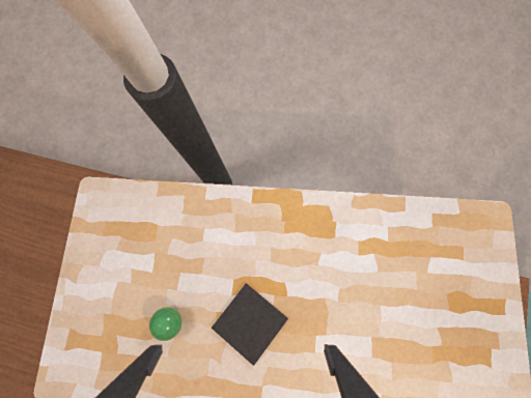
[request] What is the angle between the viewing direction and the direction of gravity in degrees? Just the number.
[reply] 14
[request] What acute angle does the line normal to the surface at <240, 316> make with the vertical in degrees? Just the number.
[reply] 0
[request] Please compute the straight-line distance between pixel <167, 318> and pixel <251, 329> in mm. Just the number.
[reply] 113
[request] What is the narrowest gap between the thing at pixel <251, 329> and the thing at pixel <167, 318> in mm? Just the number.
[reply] 39
